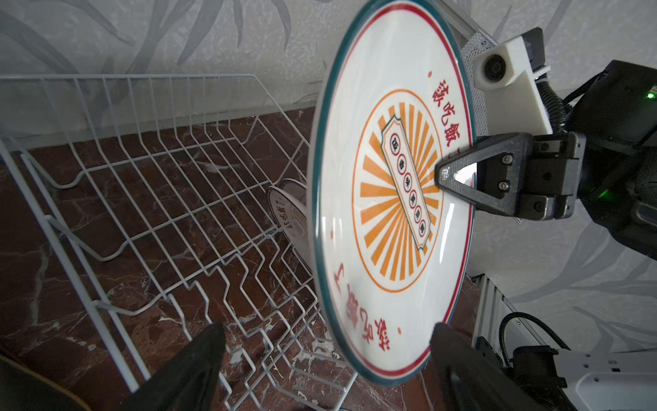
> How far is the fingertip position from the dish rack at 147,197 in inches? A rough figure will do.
Around 15 inches, I'd say.
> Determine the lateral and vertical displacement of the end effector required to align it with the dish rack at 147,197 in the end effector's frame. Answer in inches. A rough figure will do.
Go 10 inches to the left and 2 inches down.
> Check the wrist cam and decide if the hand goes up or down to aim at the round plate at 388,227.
Looks like up.
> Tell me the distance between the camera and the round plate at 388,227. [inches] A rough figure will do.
Roughly 5 inches from the viewpoint.
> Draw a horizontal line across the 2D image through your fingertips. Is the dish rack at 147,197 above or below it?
The dish rack at 147,197 appears above the fingertips in the 2D image.
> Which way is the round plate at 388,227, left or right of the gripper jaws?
The round plate at 388,227? right.
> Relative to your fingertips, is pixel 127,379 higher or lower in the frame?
In the frame, pixel 127,379 appears lower than the fingertips.
